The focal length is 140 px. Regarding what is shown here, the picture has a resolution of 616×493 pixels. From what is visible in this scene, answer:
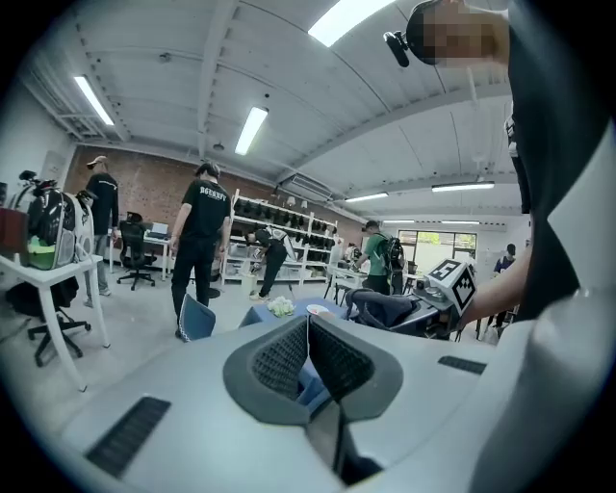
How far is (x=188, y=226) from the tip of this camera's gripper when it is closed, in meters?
1.60

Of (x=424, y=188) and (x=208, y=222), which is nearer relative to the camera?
(x=208, y=222)

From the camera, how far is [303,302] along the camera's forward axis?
113.0cm

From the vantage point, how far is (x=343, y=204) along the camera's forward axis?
539.7 cm

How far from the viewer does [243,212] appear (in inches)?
121.16

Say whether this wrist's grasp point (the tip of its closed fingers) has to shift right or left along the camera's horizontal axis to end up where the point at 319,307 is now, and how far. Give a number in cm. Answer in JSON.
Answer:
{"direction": "right", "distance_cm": 8.0}

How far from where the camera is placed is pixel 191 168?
2.74 metres

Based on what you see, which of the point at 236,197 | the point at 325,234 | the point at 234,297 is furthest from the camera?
the point at 325,234

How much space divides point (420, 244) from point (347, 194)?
3792 mm

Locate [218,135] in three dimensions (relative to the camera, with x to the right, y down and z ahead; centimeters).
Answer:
(-180.9, -222.9, 227.7)

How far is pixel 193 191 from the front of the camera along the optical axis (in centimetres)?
115.3

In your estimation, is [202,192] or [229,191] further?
[229,191]

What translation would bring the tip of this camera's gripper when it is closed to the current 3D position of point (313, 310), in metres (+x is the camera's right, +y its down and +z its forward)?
(0.032, 0.434, 0.905)

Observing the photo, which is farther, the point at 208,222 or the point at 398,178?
the point at 398,178

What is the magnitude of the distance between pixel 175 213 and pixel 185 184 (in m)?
0.73

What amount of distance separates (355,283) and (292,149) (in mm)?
2902

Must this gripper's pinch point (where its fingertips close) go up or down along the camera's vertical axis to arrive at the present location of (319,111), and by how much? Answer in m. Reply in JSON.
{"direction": "up", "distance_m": 1.983}

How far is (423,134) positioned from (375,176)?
1.66 metres

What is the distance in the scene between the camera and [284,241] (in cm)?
259.6

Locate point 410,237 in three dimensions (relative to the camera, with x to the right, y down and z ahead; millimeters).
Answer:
(4295, -299, 5355)

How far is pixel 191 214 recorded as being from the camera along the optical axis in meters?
1.17

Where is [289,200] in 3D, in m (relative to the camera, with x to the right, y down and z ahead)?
(-0.493, -1.162, 3.748)

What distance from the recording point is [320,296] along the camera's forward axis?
340.7 centimetres

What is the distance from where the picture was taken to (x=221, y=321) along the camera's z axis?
1619 mm

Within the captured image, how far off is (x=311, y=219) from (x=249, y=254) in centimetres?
194.1

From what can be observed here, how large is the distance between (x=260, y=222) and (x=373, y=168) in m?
2.88

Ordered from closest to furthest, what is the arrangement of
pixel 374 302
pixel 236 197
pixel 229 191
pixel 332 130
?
pixel 374 302 < pixel 332 130 < pixel 236 197 < pixel 229 191
